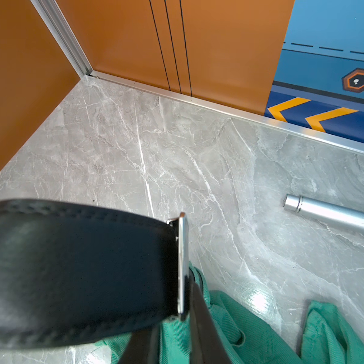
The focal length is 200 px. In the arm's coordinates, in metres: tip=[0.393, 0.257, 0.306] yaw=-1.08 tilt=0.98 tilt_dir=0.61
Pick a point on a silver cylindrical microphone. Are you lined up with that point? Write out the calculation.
Silver cylindrical microphone: at (362, 225)
Going straight down, the gripper lands at: (176, 293)
Gap right in the picture ≈ 0.258 m
Gap up in the picture ≈ 0.096 m
Picture right, in the arm's axes = (cos(yaw), sin(yaw)) = (cos(-1.08), sin(-1.08)) = (0.471, -0.882)
Picture up, in the arm's axes = (-sin(yaw), cos(yaw)) = (0.882, 0.471)
Move = gap right · picture right + gap up · picture up = 0.258 · (0.471, -0.882) + 0.096 · (0.882, 0.471) = (0.206, -0.182) m
New position = tip + move = (0.393, 0.257) + (0.206, -0.182) = (0.599, 0.075) m
Distance to move = √(0.206² + (-0.182)²) = 0.275 m
Lined up (within 0.02 m)? 0.275 ≥ 0.02, so no
